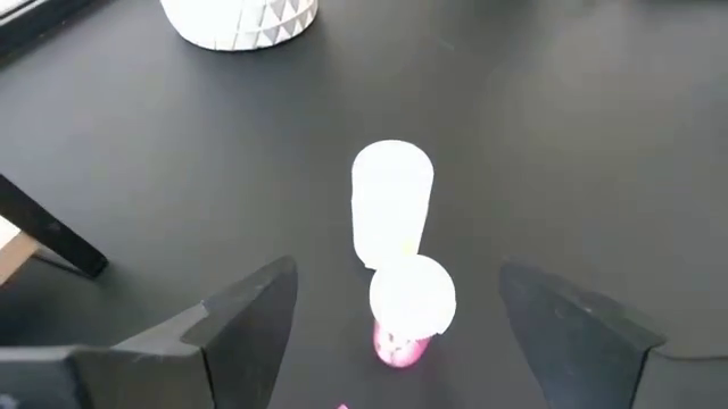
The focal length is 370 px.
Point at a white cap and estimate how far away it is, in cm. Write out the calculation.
Location: (413, 301)
Edge pixels: (370, 297), (455, 297)
Size in the image = 455 − 370 = 85 px
True size ≈ 2.6 cm
Depth = focal length × true size ÷ size in the image = 370 × 2.6 ÷ 85 = 11.3 cm
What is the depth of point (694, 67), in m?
0.279
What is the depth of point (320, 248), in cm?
19.0
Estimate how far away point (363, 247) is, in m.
0.171
